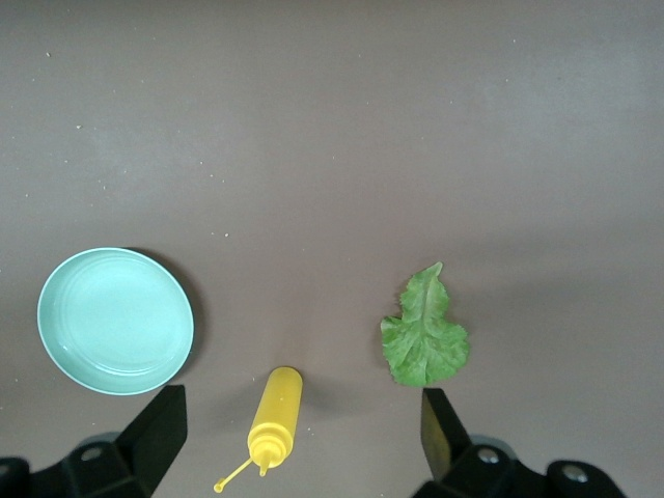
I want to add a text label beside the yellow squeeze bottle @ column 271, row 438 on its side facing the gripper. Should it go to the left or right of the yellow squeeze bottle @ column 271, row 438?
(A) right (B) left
A

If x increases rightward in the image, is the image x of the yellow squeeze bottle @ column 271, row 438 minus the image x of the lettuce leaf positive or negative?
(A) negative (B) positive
A

